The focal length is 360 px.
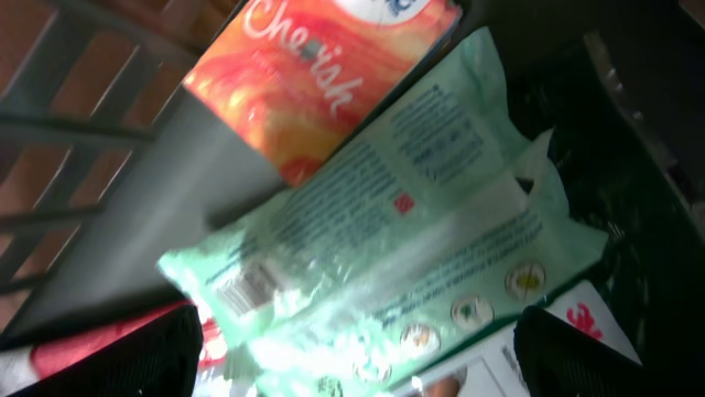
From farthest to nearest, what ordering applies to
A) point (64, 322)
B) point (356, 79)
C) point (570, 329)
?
point (64, 322)
point (356, 79)
point (570, 329)

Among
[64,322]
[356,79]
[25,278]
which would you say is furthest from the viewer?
[64,322]

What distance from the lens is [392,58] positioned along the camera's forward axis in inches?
4.20

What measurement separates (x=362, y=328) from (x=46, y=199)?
0.355 ft

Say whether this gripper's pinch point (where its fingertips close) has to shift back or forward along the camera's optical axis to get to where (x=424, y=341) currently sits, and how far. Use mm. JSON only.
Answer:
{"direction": "forward", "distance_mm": 23}

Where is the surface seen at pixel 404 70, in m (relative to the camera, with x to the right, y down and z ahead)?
(0.015, -0.039, 0.108)

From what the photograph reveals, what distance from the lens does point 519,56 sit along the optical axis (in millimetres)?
123

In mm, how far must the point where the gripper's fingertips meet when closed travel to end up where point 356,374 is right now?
36

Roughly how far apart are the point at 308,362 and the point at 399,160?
7.4 centimetres

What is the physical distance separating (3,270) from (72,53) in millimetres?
83

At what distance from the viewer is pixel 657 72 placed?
0.390 ft

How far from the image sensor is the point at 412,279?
11.5 cm

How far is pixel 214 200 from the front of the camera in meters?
0.142

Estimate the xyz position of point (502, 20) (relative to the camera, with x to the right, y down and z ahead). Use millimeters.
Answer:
(51, -62, 122)

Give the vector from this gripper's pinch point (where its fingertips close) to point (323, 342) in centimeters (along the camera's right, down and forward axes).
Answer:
(-1.0, 1.4, 2.3)

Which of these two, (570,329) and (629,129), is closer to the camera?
(570,329)

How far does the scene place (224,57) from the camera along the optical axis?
110mm

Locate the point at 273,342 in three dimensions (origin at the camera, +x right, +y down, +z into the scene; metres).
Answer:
(-0.027, 0.047, 0.118)

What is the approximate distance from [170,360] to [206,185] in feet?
0.239

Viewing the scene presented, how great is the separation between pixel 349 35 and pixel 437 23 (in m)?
0.026

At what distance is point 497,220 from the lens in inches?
4.38

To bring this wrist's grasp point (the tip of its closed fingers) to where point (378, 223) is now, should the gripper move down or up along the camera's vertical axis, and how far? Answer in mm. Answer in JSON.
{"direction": "up", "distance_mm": 26}

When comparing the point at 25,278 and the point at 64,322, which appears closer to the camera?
the point at 25,278

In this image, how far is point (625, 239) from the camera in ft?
0.418

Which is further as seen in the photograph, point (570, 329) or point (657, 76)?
point (657, 76)

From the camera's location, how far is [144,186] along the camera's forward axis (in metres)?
0.141
